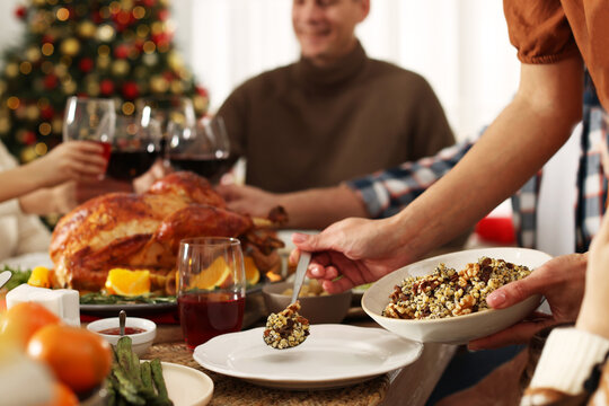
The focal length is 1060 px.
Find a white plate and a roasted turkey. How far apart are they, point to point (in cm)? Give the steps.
White plate: pixel (308, 358), depth ≈ 118.6 cm
Roasted turkey: pixel (149, 230), depth ≈ 149.7 cm
Difference across the image ≈ 26.0 cm
Depth difference = 149.7 - 118.6 = 31.1 cm
Distance = √(difference across the image² + depth difference²) = √(26.0² + 31.1²) = 40.5 cm
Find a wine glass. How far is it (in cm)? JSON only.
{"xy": [210, 288], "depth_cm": 129.1}
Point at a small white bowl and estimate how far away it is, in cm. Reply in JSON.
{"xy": [452, 324], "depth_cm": 114.3}
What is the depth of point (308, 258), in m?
1.386
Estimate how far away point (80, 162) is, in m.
1.756
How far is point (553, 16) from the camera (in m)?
1.355
